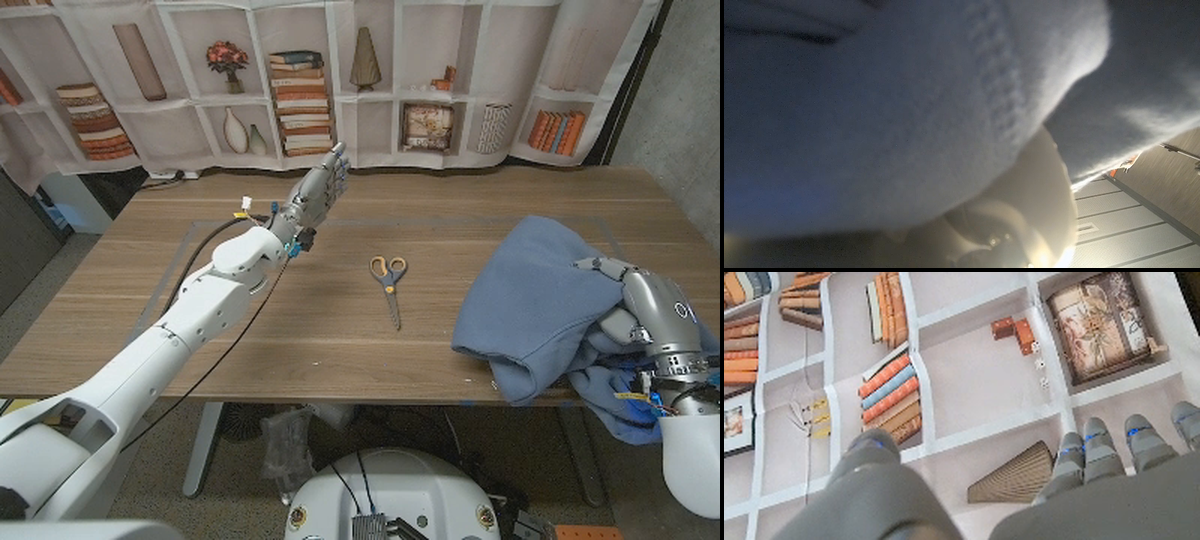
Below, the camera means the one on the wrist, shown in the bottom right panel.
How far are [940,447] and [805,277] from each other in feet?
1.439

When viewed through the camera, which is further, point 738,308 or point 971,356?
point 738,308

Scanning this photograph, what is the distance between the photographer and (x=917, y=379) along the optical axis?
57.9 cm

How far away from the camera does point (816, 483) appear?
0.602 metres

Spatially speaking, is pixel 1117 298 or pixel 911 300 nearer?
pixel 1117 298

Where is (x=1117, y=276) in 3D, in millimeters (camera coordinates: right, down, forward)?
(209, -161, 450)

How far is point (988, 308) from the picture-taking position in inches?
21.37

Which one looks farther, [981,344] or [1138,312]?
[981,344]

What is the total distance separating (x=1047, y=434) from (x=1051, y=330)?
137 mm

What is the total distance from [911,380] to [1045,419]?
0.731ft

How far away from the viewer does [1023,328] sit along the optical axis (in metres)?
0.510

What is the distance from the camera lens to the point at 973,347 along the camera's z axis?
1.783 ft

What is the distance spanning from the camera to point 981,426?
1.681 ft

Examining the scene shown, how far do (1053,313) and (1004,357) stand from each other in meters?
0.091

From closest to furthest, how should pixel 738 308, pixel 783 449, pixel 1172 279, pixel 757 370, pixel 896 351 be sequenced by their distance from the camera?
pixel 1172 279, pixel 896 351, pixel 783 449, pixel 757 370, pixel 738 308

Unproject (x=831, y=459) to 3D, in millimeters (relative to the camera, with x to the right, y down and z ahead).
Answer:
(-188, 72, 606)

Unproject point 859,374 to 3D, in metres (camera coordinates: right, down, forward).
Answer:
(-0.155, -0.048, 0.622)

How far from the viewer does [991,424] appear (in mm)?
507

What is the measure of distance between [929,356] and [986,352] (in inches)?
3.65

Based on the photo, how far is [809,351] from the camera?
0.681 metres

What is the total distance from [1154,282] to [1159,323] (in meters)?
0.051

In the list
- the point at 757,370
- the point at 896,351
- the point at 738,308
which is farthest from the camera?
the point at 738,308

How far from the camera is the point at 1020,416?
491 mm
